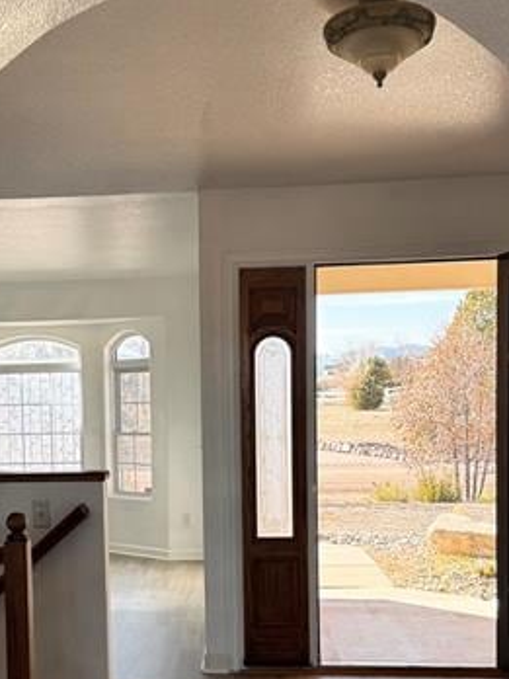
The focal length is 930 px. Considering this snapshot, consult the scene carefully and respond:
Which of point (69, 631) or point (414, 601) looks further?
point (414, 601)

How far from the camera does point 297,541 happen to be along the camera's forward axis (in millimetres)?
4895

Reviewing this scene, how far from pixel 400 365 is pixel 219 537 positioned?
4504 millimetres

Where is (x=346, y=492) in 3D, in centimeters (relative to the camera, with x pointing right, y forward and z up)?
(89, 915, -150)

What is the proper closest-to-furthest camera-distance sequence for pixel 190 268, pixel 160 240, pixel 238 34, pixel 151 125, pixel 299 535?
pixel 238 34
pixel 151 125
pixel 299 535
pixel 160 240
pixel 190 268

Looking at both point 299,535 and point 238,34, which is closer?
point 238,34

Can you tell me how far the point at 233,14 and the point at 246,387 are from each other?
232 centimetres

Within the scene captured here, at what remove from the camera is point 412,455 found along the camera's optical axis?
8.99 meters

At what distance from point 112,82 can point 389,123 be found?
3.99 ft

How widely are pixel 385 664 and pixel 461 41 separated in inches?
128

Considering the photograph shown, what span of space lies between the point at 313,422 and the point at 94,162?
1.70 m

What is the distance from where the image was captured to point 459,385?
352 inches

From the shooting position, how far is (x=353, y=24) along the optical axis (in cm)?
282

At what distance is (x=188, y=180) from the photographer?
4.83 meters

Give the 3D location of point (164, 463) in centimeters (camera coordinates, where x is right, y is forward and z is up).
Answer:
(-82, 850, -114)

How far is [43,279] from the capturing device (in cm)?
854

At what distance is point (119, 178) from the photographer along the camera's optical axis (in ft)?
15.5

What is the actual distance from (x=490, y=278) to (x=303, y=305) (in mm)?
3316

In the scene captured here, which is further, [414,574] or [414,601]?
[414,574]

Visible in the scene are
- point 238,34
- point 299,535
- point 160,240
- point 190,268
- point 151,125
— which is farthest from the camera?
point 190,268

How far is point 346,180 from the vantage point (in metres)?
4.94

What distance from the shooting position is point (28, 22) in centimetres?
191

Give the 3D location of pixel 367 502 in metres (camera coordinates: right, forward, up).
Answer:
(1.09, 9.07, -1.58)
